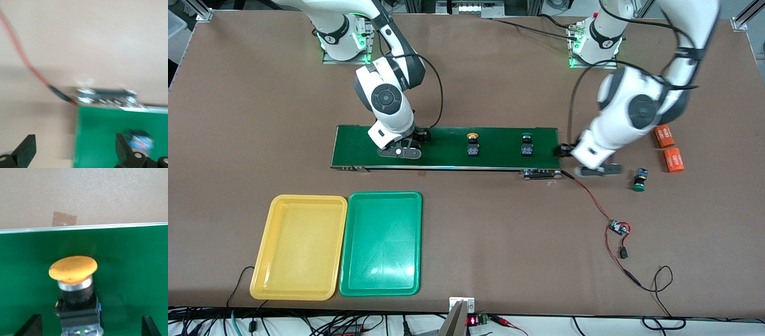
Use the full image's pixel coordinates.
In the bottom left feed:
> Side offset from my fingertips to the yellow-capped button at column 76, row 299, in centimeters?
left: 1.3cm
